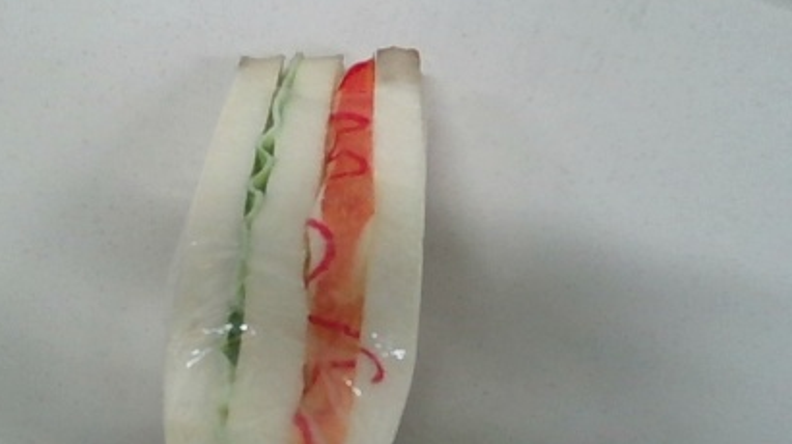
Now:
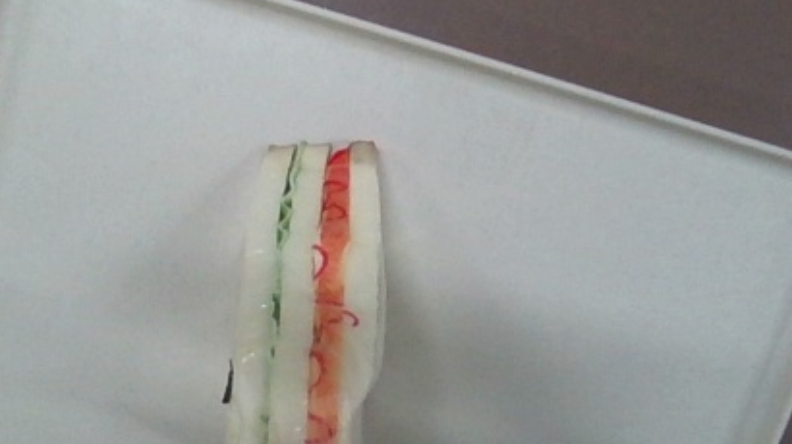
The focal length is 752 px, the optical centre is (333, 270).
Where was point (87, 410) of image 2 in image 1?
out of view
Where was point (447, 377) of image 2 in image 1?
[501, 384]
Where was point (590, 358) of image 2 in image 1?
[713, 358]
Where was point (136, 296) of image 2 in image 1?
[43, 265]
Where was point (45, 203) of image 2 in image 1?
out of view
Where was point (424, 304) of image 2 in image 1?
[469, 278]
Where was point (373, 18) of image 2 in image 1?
out of view
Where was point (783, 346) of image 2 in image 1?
out of view
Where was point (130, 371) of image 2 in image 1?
[40, 374]
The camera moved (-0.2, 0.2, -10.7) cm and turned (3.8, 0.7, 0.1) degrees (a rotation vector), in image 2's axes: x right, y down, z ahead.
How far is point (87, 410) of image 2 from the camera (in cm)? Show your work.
Same point in image 1: out of view, so can't triangulate
Depth ≈ 33.8 cm
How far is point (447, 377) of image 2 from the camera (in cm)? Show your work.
Same point in image 1: (501, 384)
Lens distortion: small
Corrected for the turn = (501, 384) rotated by (-3.8, -0.7, -0.1) degrees = (494, 435)
Shift in y = 435 - 377 = 58 px
Pixels from centre = 435 - 270 = 165 px
Depth = (focal length · move down - pixels from centre · move ahead) / shift = (752 · 0.2 - 165 · (-10.7)) / 58 = (150.4 - (-1765.5)) / 58 = 1915.9 / 58 = 33.0 cm
